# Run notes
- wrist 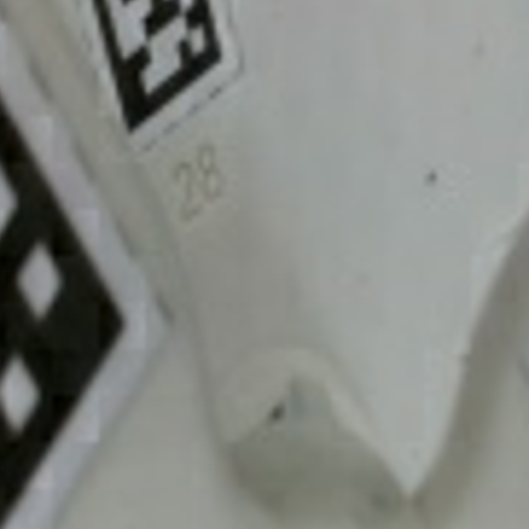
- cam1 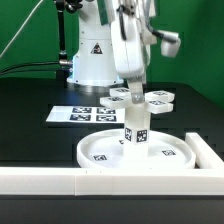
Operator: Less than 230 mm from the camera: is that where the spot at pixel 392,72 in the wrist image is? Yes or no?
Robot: Yes
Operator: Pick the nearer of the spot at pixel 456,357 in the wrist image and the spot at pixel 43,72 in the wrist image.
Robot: The spot at pixel 43,72 in the wrist image
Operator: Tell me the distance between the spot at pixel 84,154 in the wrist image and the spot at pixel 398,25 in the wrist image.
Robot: 115 mm
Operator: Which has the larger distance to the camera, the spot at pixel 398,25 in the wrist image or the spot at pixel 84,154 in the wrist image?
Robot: The spot at pixel 398,25 in the wrist image
